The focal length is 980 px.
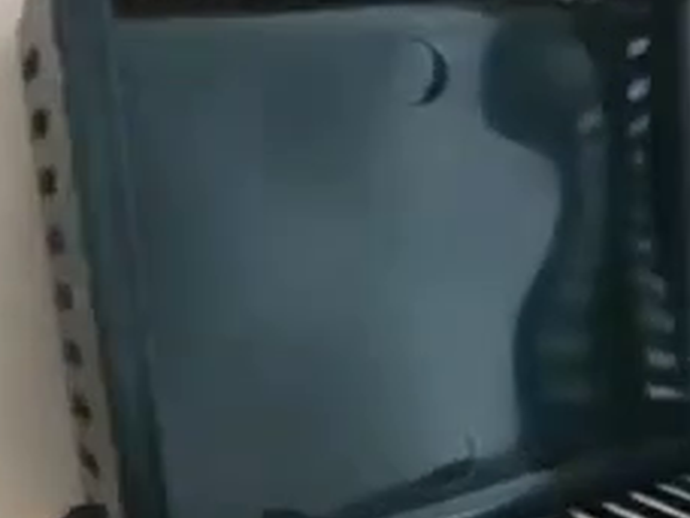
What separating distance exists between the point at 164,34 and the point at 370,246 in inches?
1.81

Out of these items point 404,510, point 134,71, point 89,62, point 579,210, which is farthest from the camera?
point 579,210

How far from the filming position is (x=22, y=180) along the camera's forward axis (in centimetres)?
12.7

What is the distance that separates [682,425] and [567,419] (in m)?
0.028

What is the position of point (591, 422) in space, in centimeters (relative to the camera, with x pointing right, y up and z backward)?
(4.3, -3.0, -18.8)

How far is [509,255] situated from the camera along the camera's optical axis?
6.93 inches

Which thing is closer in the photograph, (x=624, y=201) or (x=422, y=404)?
(x=422, y=404)

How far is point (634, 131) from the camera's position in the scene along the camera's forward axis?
0.191 m

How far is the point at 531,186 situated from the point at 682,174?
36 millimetres

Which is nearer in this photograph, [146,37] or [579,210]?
[146,37]

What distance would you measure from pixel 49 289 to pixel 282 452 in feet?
0.147

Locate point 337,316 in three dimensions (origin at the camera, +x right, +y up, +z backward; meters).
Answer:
(-0.002, -0.009, -0.156)

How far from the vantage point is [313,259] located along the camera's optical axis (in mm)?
153

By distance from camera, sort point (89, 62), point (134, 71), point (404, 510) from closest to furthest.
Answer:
point (89, 62) → point (134, 71) → point (404, 510)

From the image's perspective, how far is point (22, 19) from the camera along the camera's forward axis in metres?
0.124

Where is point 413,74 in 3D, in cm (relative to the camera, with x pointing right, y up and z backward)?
(0.9, 2.8, -16.3)

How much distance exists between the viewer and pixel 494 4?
6.75 inches

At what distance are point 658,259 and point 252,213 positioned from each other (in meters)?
0.085

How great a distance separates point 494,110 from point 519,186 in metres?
0.013

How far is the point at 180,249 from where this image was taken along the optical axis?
0.139m

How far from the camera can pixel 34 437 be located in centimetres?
12.7

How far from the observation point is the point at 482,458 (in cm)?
17.3
